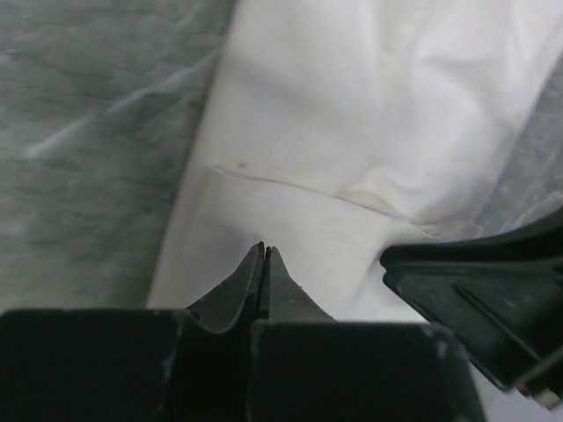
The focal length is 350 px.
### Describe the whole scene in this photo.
A pale, creased cloth lies on a mottled grey-green surface, with a fold running across it. Dark gripper parts fill the bottom of the view, and another black gripper-like object reaches in from the right.

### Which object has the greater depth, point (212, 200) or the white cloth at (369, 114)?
That would be the white cloth at (369, 114).

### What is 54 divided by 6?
54 divided by 6 is 9.

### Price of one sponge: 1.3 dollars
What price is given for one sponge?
1.3 dollars

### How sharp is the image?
Rather soft and slightly blurry

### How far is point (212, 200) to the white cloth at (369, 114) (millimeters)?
Roughly 91 millimetres.

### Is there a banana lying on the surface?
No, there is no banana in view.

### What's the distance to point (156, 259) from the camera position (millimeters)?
Approximately 151 millimetres.

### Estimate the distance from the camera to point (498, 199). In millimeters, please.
That's 318 millimetres.

